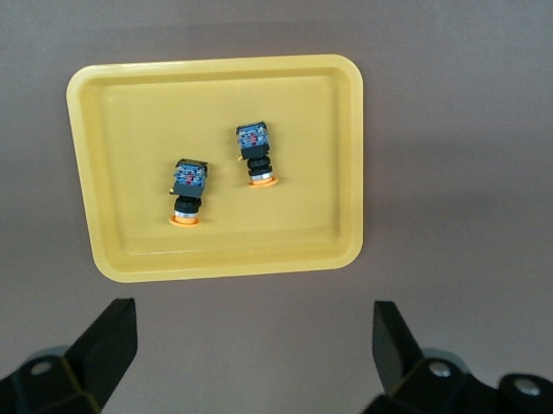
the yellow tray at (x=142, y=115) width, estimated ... 0.337 m
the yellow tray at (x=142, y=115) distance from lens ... 0.486 m
